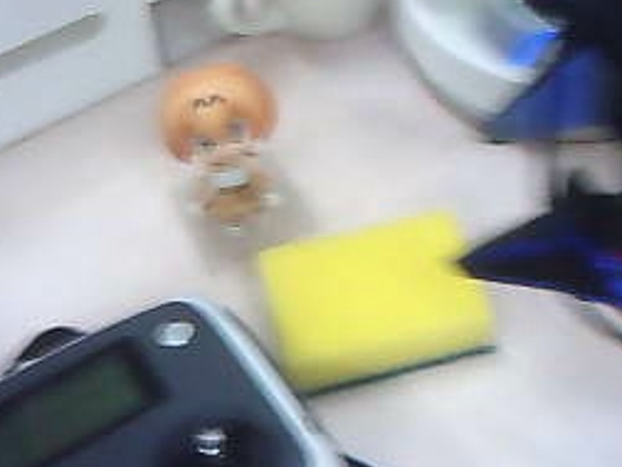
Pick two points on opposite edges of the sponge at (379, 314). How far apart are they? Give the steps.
True size ≈ 7.2 cm
Endpoints: (361, 230), (392, 373)
Apparent size = √((392 − 361)² + (373 − 230)²) = 146 px
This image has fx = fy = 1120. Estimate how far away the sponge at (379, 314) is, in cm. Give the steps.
Distance = focal length × true size / apparent size = 1120 × 7.2 / 146 = 55.2 cm
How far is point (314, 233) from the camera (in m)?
0.596
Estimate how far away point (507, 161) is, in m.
0.636
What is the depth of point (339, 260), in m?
0.546
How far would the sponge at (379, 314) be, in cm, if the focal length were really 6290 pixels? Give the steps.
Distance = focal length × true size / apparent size = 6290 × 7.2 / 146 = 310.2 cm
